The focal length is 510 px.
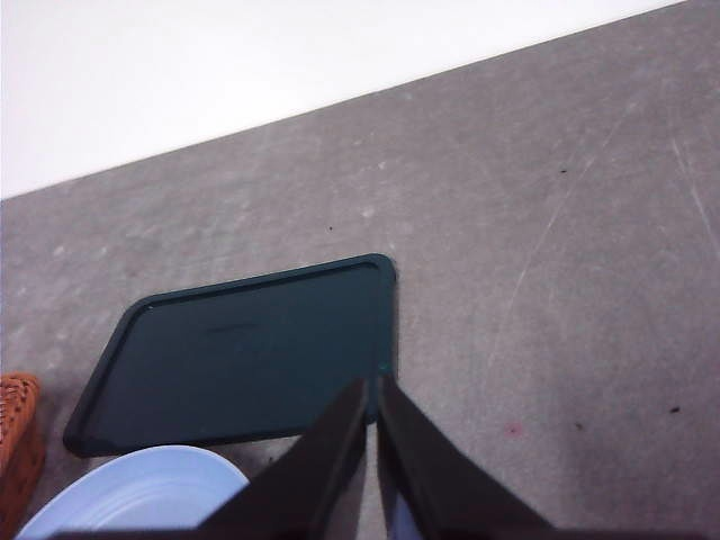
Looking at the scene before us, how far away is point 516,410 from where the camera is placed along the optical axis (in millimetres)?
315

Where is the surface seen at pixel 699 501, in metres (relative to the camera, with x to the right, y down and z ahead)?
(0.164, 0.116, 0.253)

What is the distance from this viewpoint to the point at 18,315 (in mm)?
560

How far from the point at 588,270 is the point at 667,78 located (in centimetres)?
28.6

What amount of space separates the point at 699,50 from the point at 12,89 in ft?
2.839

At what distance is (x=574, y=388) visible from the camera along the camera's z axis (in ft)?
1.032

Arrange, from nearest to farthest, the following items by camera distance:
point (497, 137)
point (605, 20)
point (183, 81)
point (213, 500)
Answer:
point (213, 500) → point (497, 137) → point (605, 20) → point (183, 81)

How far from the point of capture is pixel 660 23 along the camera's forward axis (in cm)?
61.2

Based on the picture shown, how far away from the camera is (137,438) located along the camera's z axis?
1.252 feet

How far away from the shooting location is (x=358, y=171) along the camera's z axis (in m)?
0.572

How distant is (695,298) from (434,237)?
20.1 cm

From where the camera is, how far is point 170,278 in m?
0.523

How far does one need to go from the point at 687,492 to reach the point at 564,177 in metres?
0.282

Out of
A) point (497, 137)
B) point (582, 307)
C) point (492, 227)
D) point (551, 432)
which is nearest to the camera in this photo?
point (551, 432)

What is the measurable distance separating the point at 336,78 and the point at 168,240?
316 mm

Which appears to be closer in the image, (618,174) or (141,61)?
(618,174)

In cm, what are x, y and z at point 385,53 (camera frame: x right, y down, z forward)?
(2.1, -28.5, 67.6)

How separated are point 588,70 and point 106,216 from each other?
62.4 cm

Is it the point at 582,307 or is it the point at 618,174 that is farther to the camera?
the point at 618,174

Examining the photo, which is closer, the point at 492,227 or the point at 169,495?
the point at 169,495

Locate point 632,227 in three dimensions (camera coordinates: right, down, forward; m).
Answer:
(0.202, -0.031, 0.393)

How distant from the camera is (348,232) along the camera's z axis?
49.4 centimetres

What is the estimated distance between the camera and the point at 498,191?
47.3cm
